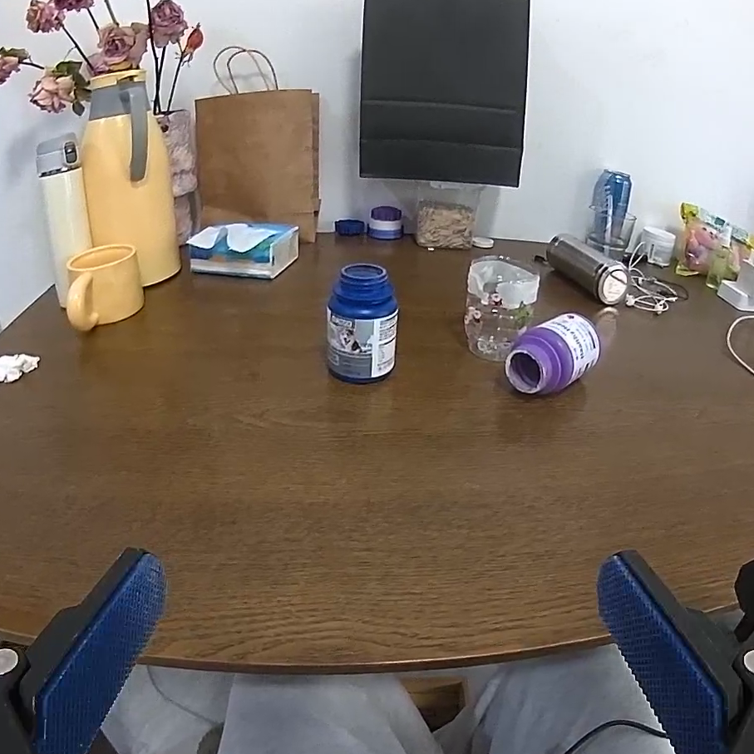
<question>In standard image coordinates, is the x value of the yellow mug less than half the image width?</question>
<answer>Yes</answer>
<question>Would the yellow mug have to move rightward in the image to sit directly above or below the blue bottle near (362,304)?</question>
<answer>Yes</answer>
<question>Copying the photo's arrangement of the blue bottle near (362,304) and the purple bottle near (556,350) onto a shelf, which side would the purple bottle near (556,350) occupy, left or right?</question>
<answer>Right</answer>
